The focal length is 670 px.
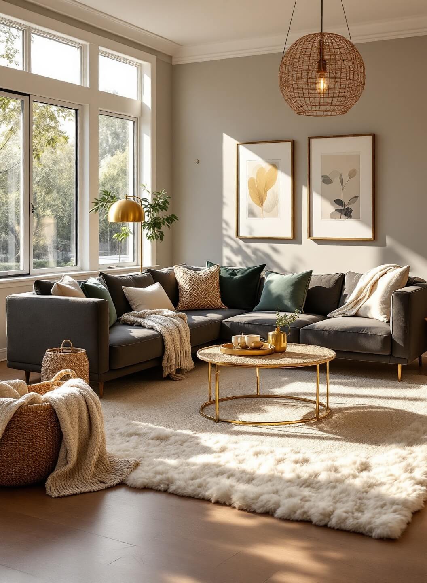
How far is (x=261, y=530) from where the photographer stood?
2.69 metres

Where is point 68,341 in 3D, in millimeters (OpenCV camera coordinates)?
(-983, 339, 4535)

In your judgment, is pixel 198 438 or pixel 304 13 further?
pixel 304 13

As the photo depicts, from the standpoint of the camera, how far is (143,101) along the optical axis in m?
7.80

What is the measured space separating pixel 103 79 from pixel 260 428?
468 centimetres

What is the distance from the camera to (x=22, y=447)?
3090 millimetres

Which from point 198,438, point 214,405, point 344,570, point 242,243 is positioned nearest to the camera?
point 344,570

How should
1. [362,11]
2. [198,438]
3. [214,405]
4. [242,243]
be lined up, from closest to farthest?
[198,438]
[214,405]
[362,11]
[242,243]

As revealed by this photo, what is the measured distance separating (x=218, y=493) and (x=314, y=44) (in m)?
4.20

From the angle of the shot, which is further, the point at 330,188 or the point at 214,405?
the point at 330,188

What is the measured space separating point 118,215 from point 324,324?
213 centimetres

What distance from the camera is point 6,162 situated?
610 cm

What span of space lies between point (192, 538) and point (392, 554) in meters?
0.76

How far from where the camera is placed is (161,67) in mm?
7934

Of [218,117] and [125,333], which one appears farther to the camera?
[218,117]

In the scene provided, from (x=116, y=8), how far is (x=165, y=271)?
260 centimetres

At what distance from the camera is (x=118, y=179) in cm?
758

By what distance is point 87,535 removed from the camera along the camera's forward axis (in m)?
2.67

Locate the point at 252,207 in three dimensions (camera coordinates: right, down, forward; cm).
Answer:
(45, -97, 771)

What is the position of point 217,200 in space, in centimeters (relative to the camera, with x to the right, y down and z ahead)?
(5, -108, 795)

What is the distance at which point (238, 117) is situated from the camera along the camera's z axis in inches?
303

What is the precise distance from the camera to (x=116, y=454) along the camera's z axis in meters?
3.51

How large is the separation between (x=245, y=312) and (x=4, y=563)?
4.26m
